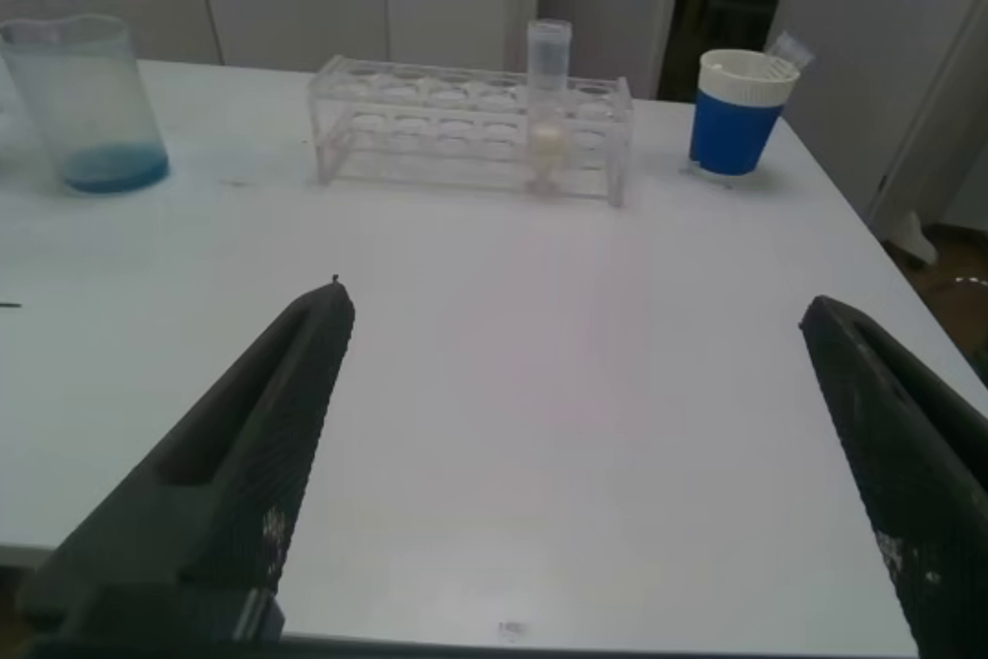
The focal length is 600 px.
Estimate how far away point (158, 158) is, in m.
0.449
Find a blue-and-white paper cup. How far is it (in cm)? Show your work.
Location: (745, 75)
Edge pixels: (736, 174), (751, 52)
Size in pixels = sqrt((751 - 736)^2 + (174 - 52)^2) = 123 px
Real size: about 10.0 cm
Distance from the camera = focal length * real size / size in pixels = 600 * 10.0 / 123 = 48.8 cm
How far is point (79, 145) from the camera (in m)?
0.406
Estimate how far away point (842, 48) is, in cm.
137.9
